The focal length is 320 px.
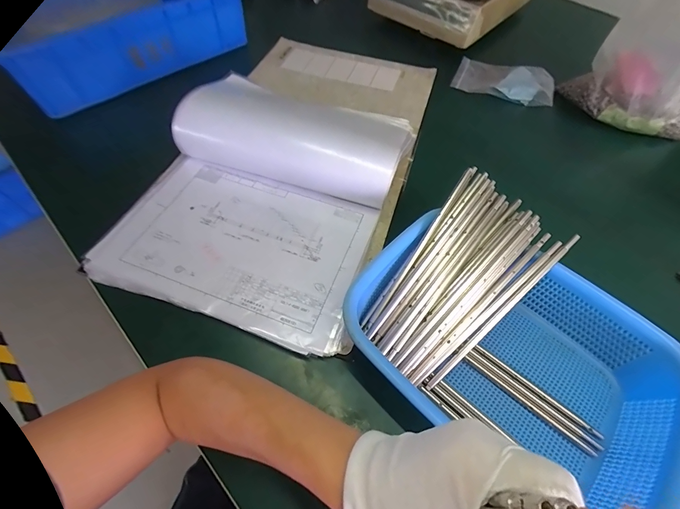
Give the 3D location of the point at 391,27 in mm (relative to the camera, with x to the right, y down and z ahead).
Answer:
(116, -513, 729)

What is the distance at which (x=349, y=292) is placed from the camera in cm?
31.0

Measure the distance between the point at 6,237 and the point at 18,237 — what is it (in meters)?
0.039

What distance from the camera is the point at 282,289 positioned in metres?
0.373

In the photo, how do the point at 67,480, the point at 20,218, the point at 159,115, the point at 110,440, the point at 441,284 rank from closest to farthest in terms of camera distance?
the point at 67,480 < the point at 110,440 < the point at 441,284 < the point at 159,115 < the point at 20,218

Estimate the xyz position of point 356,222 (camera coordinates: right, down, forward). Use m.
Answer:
(0.022, -0.043, 0.433)

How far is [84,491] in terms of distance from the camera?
198mm

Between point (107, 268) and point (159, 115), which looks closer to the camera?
point (107, 268)

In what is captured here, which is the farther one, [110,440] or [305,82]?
[305,82]

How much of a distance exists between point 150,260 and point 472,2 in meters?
0.705

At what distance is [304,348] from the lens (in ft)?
1.101

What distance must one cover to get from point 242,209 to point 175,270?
0.115 m

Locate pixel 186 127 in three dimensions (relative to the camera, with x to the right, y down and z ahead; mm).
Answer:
(-202, -166, 423)

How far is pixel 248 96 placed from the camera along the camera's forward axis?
17.45 inches

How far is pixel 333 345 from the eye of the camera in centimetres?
34.4

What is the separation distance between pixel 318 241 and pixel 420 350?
0.598 feet

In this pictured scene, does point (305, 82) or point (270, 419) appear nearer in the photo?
point (270, 419)

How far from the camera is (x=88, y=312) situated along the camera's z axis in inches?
40.37

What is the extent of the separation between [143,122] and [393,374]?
57.8 centimetres

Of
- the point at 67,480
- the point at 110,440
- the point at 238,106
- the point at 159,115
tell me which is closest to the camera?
the point at 67,480

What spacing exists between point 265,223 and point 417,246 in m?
0.197

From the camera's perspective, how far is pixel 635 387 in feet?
1.052

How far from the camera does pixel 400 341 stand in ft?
1.066
